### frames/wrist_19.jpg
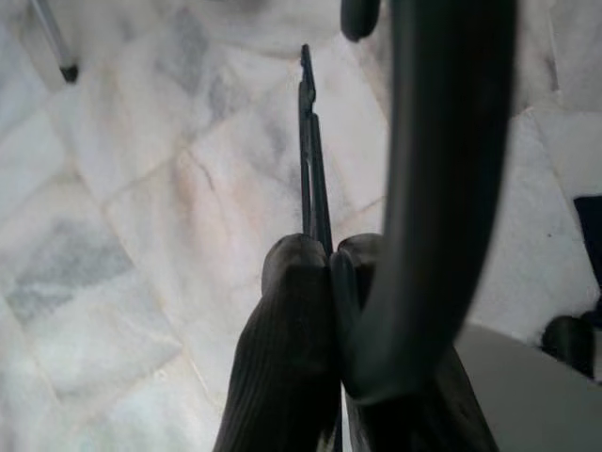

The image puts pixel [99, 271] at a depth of 677mm.
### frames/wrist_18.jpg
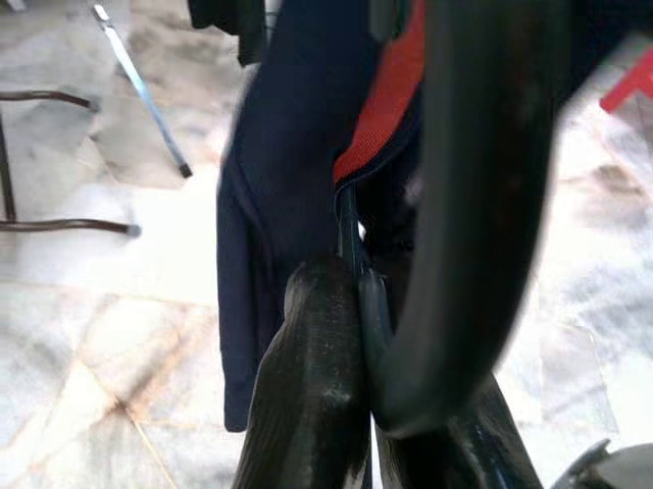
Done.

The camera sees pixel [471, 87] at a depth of 45mm.
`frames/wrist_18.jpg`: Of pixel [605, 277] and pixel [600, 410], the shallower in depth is pixel [600, 410].
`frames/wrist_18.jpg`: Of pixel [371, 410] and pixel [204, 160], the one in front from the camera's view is pixel [371, 410].
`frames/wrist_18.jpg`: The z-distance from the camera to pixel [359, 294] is 74mm.
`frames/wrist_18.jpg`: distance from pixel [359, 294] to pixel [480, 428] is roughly 28mm
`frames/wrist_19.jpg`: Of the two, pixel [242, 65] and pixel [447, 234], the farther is pixel [242, 65].
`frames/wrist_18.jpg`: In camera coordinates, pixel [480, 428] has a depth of 61mm.
